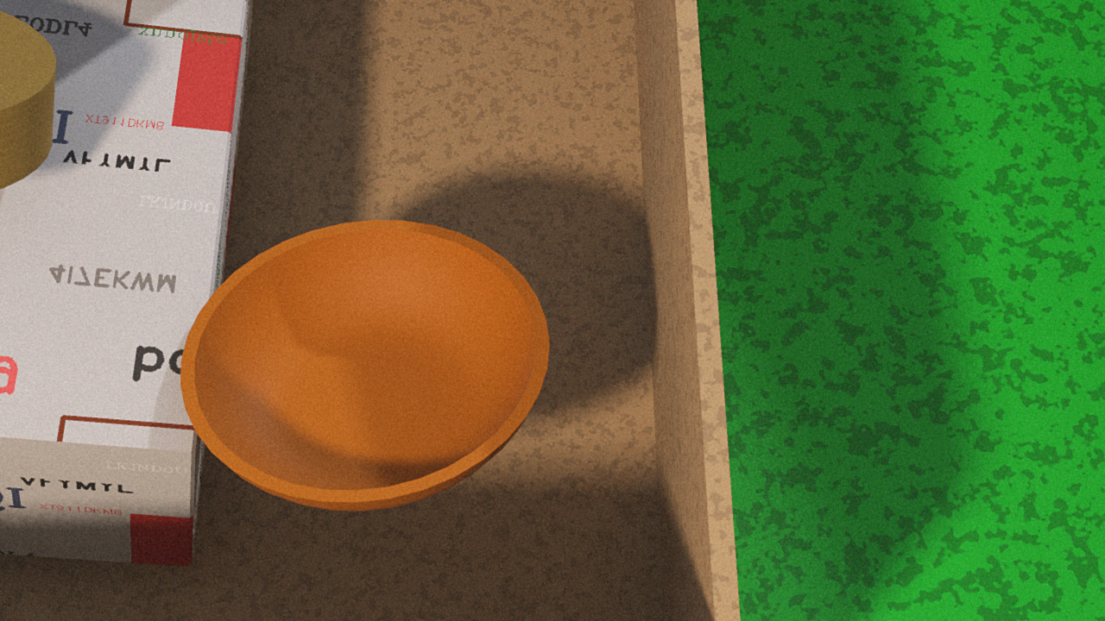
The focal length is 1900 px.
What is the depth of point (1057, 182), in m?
0.528
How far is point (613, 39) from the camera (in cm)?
54.9
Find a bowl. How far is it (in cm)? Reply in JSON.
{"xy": [365, 364], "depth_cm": 42.9}
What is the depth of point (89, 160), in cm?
43.9
